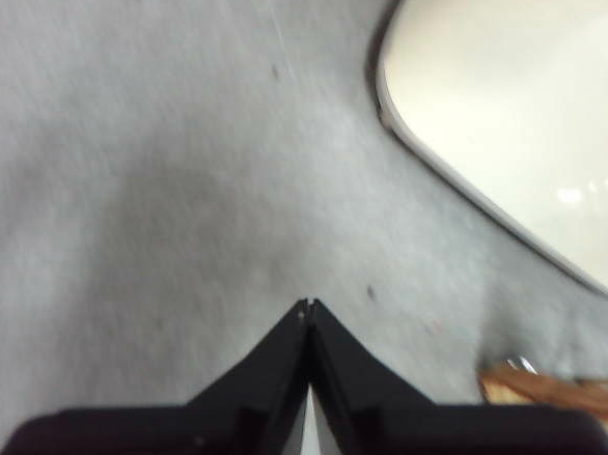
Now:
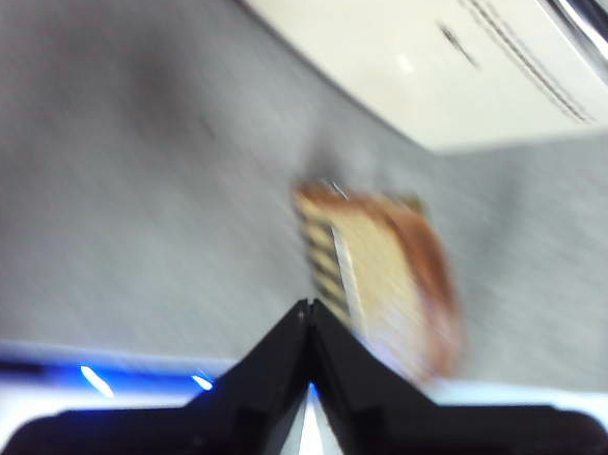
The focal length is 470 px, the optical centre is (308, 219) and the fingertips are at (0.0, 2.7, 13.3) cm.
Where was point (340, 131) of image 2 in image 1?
[521, 287]
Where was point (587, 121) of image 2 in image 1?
out of view
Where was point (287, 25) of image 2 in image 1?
[452, 159]
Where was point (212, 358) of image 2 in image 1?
out of view
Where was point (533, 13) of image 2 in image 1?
out of view
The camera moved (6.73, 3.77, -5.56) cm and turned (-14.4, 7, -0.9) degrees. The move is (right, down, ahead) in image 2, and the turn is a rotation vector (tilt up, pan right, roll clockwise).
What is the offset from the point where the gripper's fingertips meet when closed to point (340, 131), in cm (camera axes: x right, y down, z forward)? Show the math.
Match in image 1: (521, 287)
Lens distortion: small
With the camera's turn undone = (521, 287) rotated by (14.4, -7, 0.9) degrees = (454, 170)
Parallax in x = 454 − 340 = 114 px
Pixels from centre = 454 − 308 = 146 px
Depth = (focal length × move right − pixels from centre × move ahead) / parallax = (470 × 6.73 − 146 × (-5.56)) / 114 = (3163.1 − (-811.76)) / 114 = 3974.86 / 114 = 34.9 cm
Right of the camera = (x − centre x) × depth / focal length = (340 − 308) × 34.9 / 470 = 2.4 cm
Down from the camera = (y − centre y) × depth / focal length = (131 − 219) × 34.9 / 470 = -6.5 cm
Offset = (right, down, depth) − fingertips = (2.4, -6.5, 34.9) − (0.0, 2.7, 13.3) = (2.4, -9.2, 21.6) cm
Would the fingertips close on that exact spot? no
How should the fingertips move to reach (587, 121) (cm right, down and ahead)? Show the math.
Match in image 1: out of view, so can't triangulate
Depth by eye ≈ 26.9 cm
Right of the camera ≈ 15.8 cm
Down from the camera ≈ -5.6 cm
Offset = (right, down, depth) − fingertips = (15.8, -5.6, 26.9) − (0.0, 2.7, 13.3) = (15.8, -8.3, 13.6) cm
Would the fingertips close on that exact spot? no
